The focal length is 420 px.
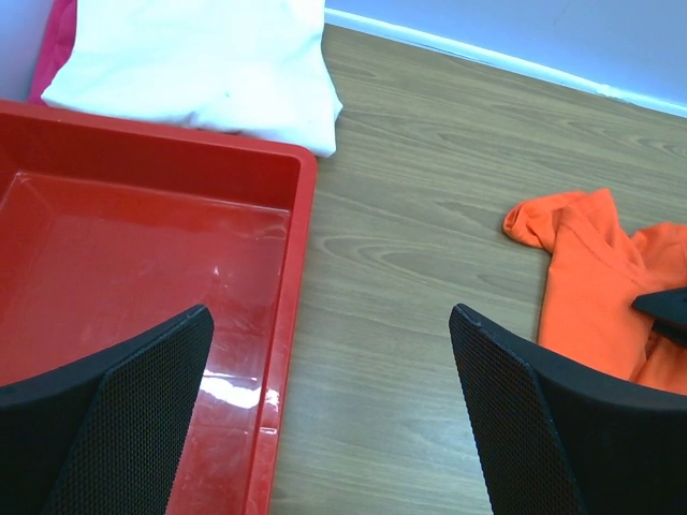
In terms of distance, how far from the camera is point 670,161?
0.512 meters

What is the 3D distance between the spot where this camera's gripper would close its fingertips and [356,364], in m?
0.217

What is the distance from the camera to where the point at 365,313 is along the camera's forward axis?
14.76 inches

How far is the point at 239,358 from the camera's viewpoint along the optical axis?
13.39 inches

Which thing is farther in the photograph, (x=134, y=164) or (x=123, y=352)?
(x=134, y=164)

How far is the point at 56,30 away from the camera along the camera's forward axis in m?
0.393

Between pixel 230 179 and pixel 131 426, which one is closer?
pixel 131 426

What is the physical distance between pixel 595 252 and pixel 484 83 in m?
0.255

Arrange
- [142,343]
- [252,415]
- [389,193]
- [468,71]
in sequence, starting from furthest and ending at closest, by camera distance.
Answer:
[468,71] → [389,193] → [252,415] → [142,343]

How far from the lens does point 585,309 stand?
0.384 m

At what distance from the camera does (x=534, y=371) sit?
8.6cm

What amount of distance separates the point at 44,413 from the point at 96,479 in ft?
0.074

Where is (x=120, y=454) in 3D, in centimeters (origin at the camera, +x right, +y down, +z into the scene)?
(-4.9, 4.2, 9.1)

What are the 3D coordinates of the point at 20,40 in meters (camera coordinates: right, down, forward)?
(-0.294, -0.201, 0.377)

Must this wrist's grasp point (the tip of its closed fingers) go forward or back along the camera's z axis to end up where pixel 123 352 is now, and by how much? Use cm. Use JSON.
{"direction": "back", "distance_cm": 5.0}

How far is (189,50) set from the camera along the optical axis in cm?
37.8

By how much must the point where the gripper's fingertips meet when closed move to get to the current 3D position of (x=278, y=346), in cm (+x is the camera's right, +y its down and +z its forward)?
(-3.8, 3.6, 12.7)

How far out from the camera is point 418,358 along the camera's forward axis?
1.193 feet

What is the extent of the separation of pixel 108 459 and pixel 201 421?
25.2cm

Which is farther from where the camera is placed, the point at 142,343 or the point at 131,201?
the point at 131,201

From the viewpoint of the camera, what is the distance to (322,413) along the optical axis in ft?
1.095

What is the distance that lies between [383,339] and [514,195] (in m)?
0.224

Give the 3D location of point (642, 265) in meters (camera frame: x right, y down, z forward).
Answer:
(0.299, 0.003, 0.420)

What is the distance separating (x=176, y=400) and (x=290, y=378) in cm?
23.0

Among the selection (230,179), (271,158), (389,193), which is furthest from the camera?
(389,193)

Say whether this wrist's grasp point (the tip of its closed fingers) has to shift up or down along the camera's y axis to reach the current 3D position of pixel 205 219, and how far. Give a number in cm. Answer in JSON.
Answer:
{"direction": "up", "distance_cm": 5.9}

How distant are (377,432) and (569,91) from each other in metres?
0.493
